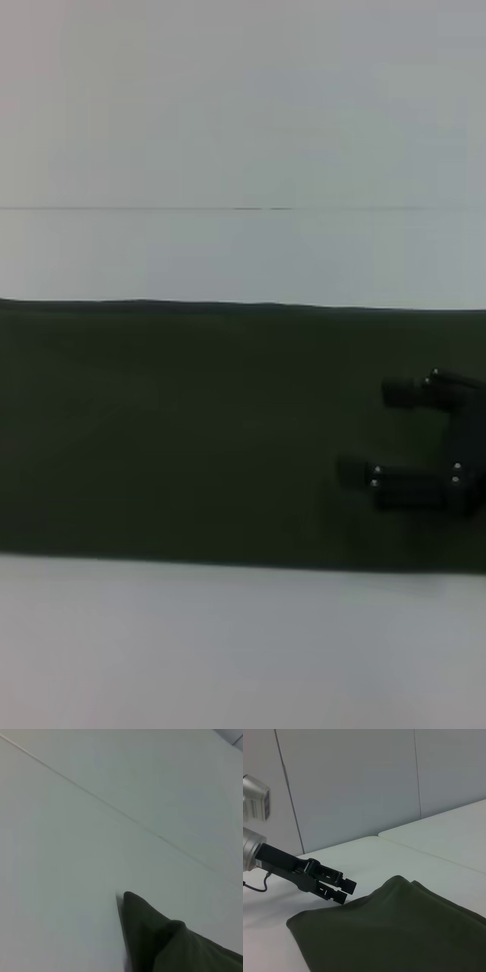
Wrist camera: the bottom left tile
**Question:** depth of point column 172, row 804
No need to be exact.
**Answer:** 468 mm.

**Question:** Guess how far point column 235, row 842 is from the lens. No need to be exact.
**Answer:** 533 mm.

**Question:** Point column 197, row 775 and point column 22, row 741: distance? No need to be exact.
**Answer:** 347 mm.

**Question:** What is the distance between the camera and point column 135, row 771? No need to be exact.
**Answer:** 456 mm.

**Question:** What's the 3D distance point column 235, row 842 to point column 139, row 767? No need to be exact.
**Answer:** 158 mm.

